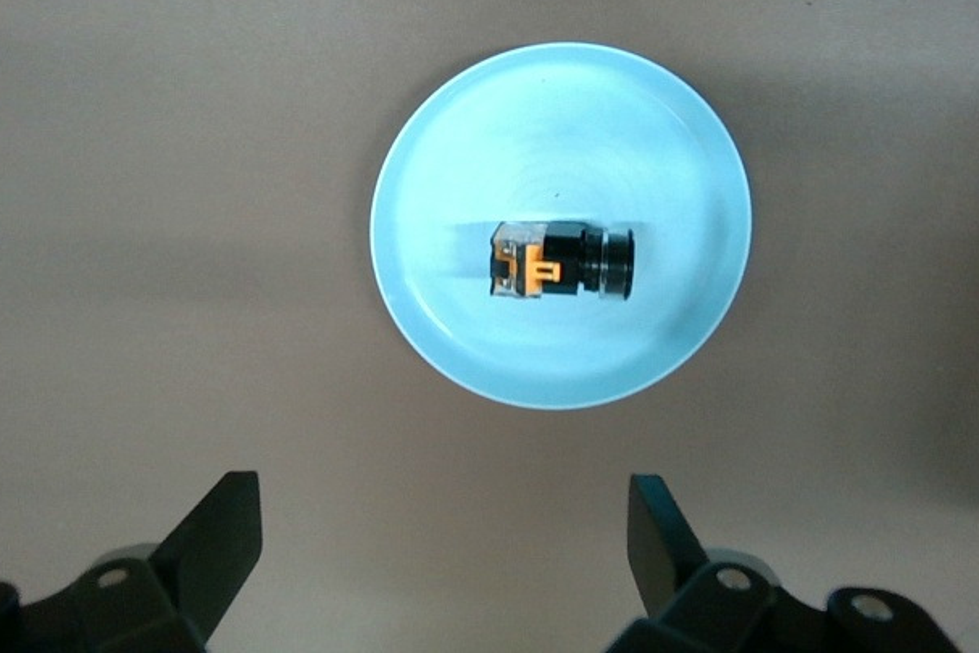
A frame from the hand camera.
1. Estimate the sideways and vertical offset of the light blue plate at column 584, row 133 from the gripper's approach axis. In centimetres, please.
5.9 right, 11.8 up
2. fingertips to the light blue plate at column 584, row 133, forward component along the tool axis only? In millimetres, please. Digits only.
152
